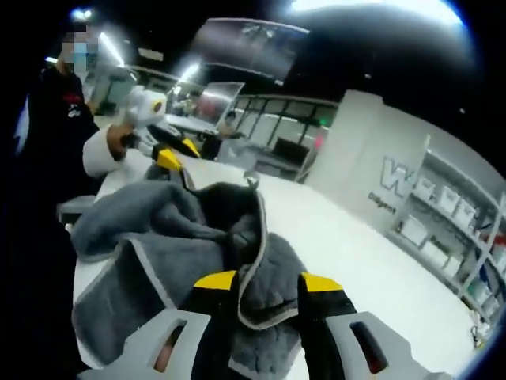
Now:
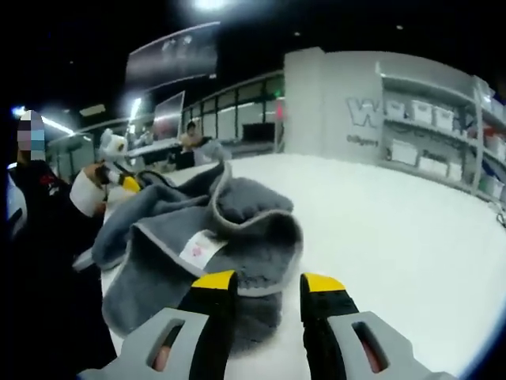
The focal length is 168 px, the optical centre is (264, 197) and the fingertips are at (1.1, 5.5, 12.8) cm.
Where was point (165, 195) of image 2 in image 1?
[179, 199]
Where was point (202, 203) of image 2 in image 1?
[218, 240]
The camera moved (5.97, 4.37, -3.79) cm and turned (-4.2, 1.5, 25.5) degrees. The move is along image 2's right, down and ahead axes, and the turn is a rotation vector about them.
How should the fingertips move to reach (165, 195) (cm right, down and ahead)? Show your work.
Same point in image 1: (179, 199)
Lens distortion: too large to triangulate
Estimated depth ~ 24.9 cm
Right of the camera ~ -16.8 cm
Down from the camera ~ -0.2 cm
Offset = (right, down, depth) - fingertips = (-16.8, -0.2, 24.9) - (1.1, 5.5, 12.8) = (-17.9, -5.7, 12.1) cm
Between the fingers? no
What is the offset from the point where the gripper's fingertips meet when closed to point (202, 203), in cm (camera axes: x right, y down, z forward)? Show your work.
Same point in image 1: (218, 240)
Lens distortion: small
Corrected for the turn = (218, 240) rotated by (4.2, -1.5, -25.5) degrees = (234, 244)
Parallax in y = 244 - 203 = 41 px
Pixels from centre = 244 - 197 = 47 px
Depth = (focal length * move down - pixels from centre * move ahead) / parallax = (168 * 4.37 - 47 * (-3.79)) / 41 = (734.16 - (-178.13)) / 41 = 912.29 / 41 = 22.3 cm
Right of the camera ~ -8.7 cm
Down from the camera ~ 0.9 cm
Offset = (right, down, depth) - fingertips = (-8.7, 0.9, 22.3) - (1.1, 5.5, 12.8) = (-9.8, -4.6, 9.5) cm
Between the fingers? no
